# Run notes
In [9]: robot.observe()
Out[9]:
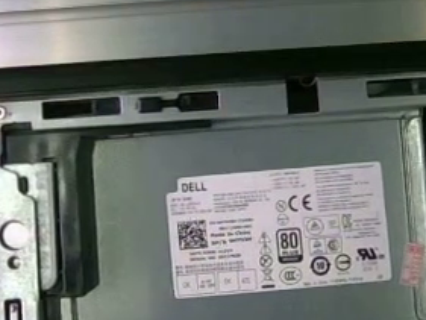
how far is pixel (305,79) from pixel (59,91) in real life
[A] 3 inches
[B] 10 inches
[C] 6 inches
[A] 3 inches
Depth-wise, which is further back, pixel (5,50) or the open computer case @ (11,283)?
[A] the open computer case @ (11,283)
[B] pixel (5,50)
[B] pixel (5,50)
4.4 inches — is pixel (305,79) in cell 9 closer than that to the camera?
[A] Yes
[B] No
[B] No
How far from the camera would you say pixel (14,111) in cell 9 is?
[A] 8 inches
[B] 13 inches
[A] 8 inches
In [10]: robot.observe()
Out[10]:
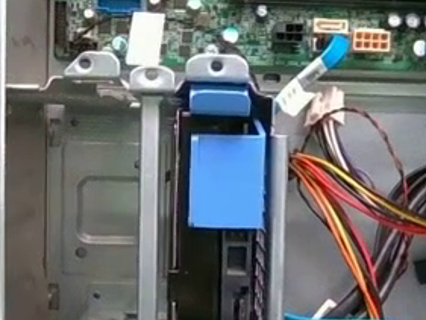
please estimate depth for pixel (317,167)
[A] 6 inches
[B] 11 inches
[B] 11 inches
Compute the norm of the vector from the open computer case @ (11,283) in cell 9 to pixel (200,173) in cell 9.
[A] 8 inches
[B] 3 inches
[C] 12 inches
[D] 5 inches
[B] 3 inches
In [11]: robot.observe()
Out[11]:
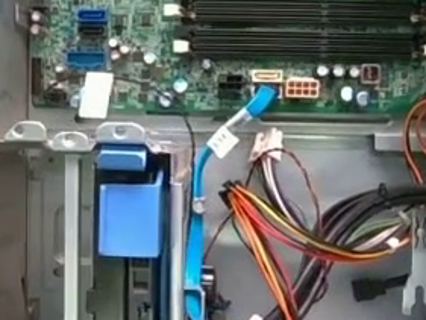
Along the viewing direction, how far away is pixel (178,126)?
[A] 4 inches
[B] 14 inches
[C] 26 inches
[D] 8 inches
[B] 14 inches
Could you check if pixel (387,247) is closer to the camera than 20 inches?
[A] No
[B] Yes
[B] Yes
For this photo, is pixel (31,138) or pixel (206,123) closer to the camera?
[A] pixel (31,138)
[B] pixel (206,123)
[A] pixel (31,138)
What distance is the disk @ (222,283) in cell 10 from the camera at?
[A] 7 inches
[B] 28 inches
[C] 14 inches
[A] 7 inches
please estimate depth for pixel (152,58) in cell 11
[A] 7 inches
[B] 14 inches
[B] 14 inches
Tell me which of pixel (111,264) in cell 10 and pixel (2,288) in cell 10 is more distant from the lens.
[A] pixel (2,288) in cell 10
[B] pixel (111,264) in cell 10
[B] pixel (111,264) in cell 10
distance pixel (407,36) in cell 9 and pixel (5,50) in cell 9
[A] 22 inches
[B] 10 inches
[B] 10 inches
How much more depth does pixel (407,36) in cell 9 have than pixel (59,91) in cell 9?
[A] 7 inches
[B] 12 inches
[A] 7 inches
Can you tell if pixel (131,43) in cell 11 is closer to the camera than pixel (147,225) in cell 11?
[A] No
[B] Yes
[A] No
